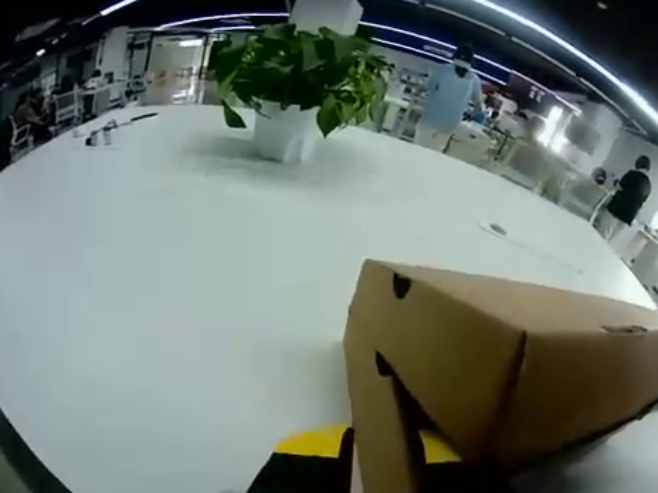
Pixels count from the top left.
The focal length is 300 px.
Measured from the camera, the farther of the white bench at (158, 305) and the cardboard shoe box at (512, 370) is the white bench.
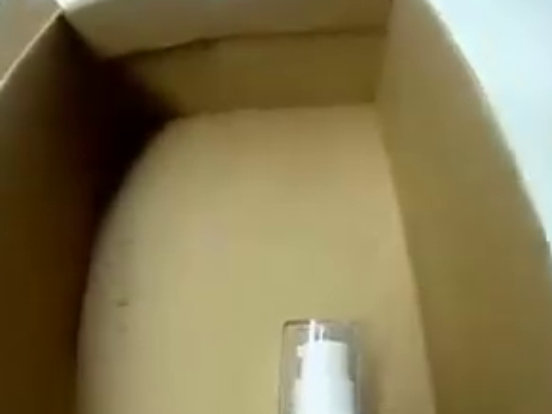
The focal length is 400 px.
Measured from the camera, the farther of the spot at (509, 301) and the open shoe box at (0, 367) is the open shoe box at (0, 367).
